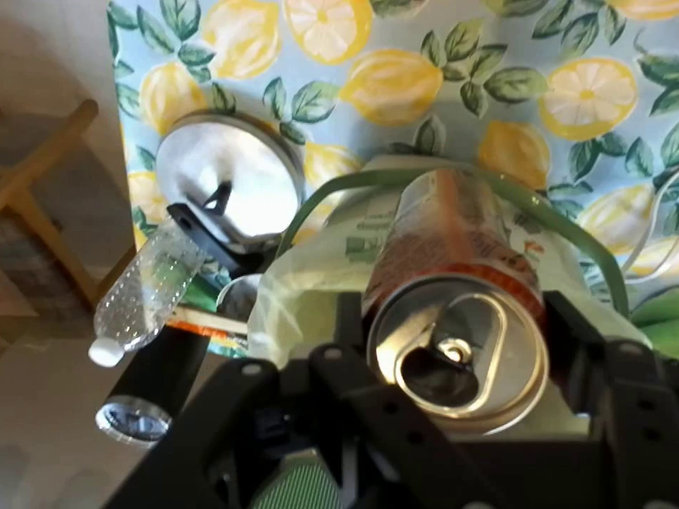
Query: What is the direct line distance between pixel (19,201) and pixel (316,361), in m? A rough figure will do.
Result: 1.30 meters
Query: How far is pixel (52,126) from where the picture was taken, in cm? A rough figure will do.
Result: 152 centimeters
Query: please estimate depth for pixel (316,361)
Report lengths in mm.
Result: 120 millimeters
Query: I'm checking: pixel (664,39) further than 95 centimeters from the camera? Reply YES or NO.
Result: NO
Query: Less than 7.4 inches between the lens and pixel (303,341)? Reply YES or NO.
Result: NO
